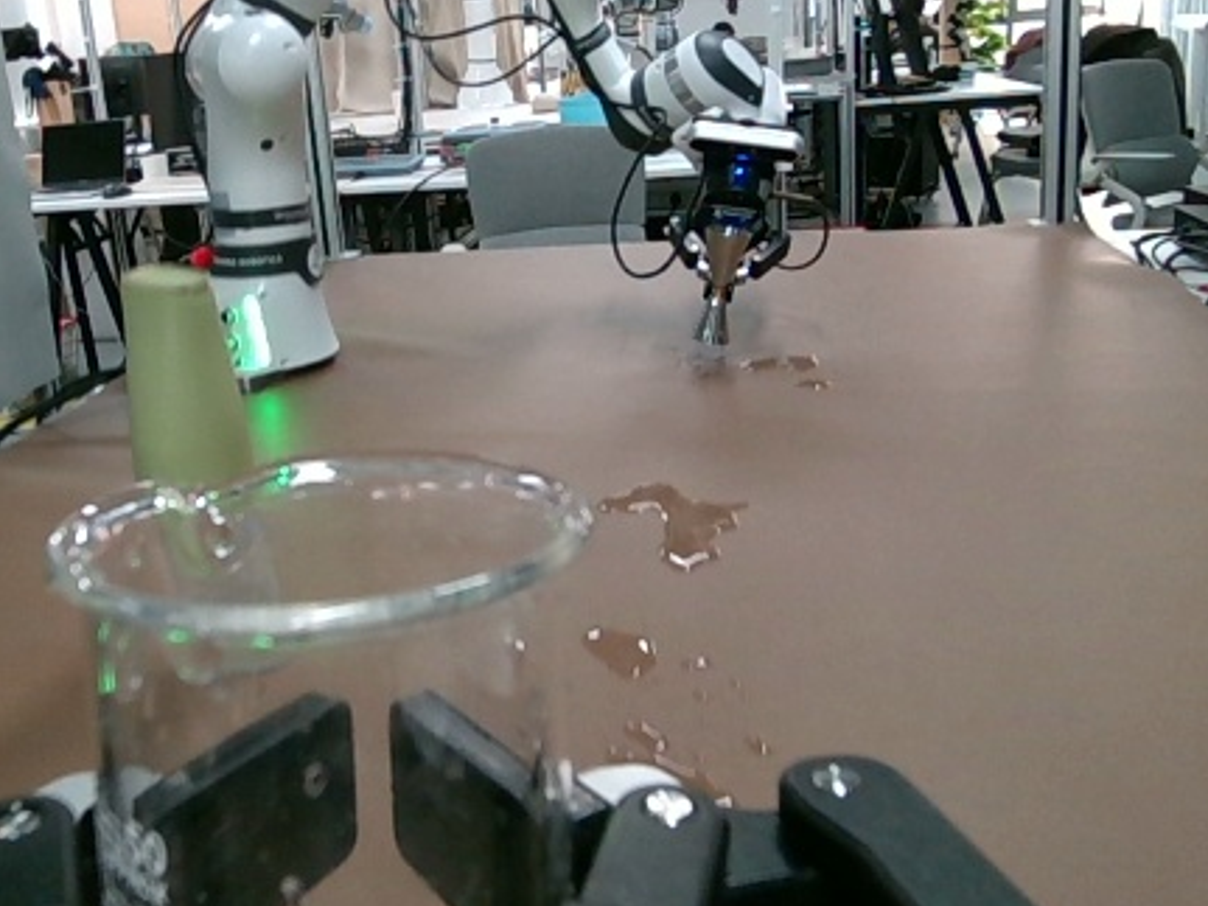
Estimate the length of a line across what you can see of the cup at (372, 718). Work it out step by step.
Real size ~ 4.1 cm
Opposite edges: (102, 718), (550, 718)
Apparent size = 550 - 102 = 448 px
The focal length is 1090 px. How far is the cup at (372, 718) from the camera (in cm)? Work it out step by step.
Depth = focal length * real size / apparent size = 1090 * 4.1 / 448 = 10.0 cm
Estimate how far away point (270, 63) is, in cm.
112.5
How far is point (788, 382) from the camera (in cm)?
105.5
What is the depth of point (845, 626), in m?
0.635
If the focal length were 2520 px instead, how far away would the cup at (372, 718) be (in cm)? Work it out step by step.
Depth = focal length * real size / apparent size = 2520 * 4.1 / 448 = 23.1 cm
